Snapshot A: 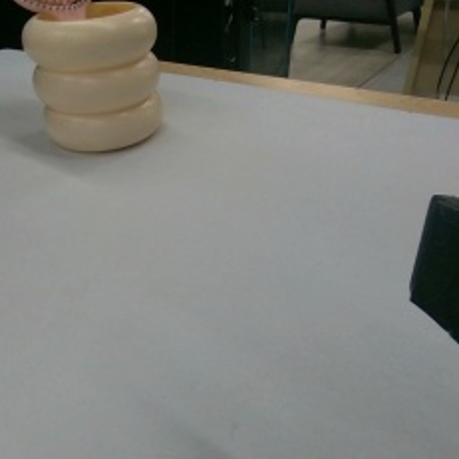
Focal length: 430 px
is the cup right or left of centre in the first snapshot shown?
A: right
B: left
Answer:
B
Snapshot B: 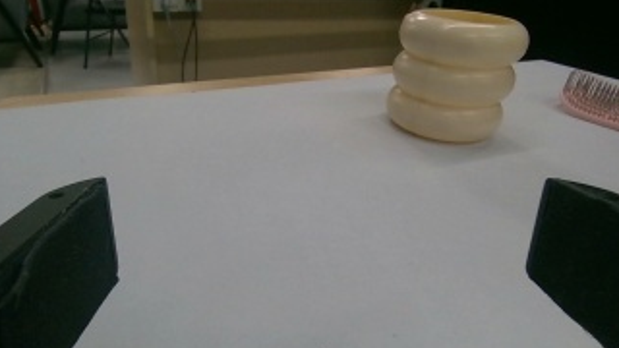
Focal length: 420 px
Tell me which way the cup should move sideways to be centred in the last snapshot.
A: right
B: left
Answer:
B
